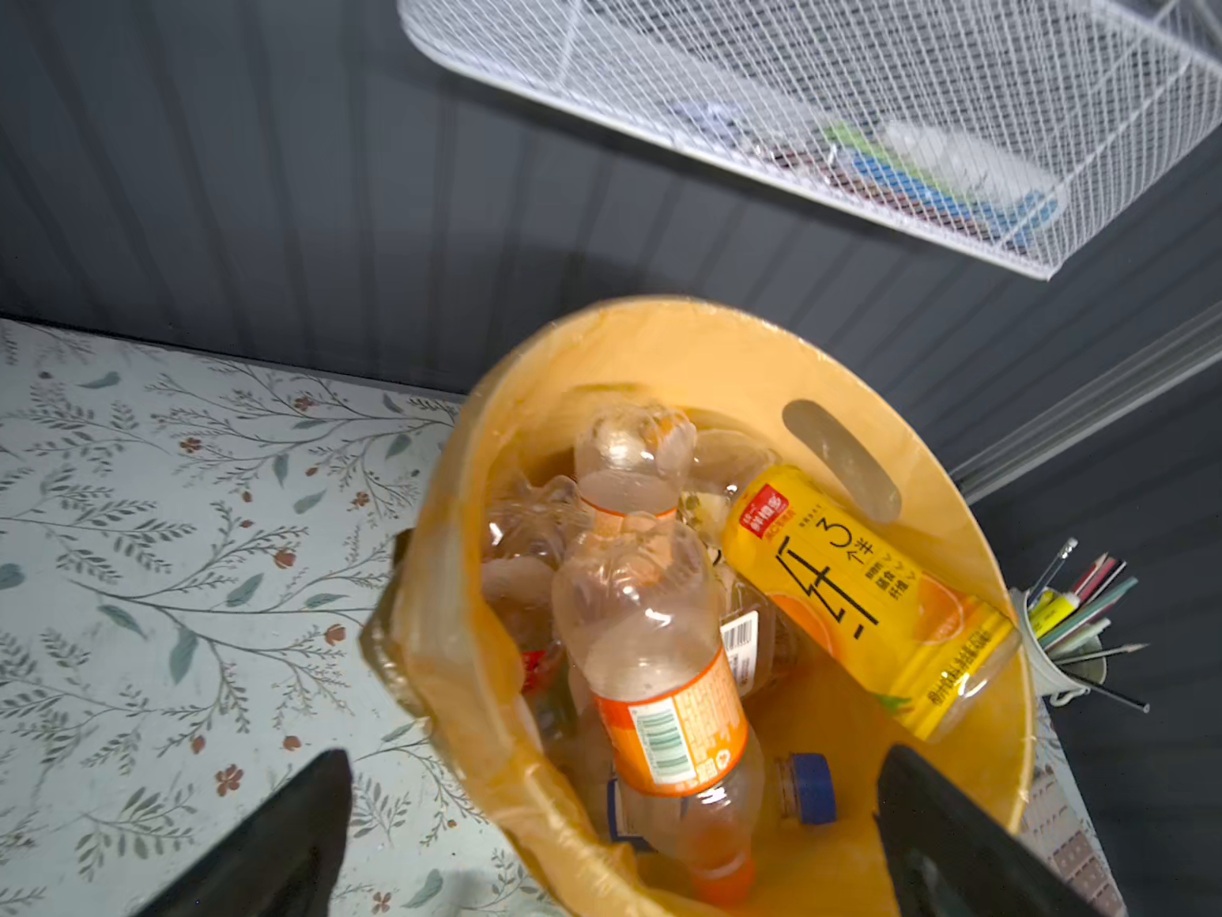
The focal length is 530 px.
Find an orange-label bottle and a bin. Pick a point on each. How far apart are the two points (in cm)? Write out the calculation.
Orange-label bottle: pixel (914, 637), depth ≈ 22.2 cm
Bin: pixel (693, 353), depth ≈ 30.7 cm
Difference across the image ≈ 15.1 cm
Depth difference = 30.7 − 22.2 = 8.5 cm
Distance = √(difference across the image² + depth difference²) = √(15.1² + 8.5²) = 17.3 cm
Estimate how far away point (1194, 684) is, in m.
0.547
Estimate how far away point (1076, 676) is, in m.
0.503
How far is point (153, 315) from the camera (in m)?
0.481
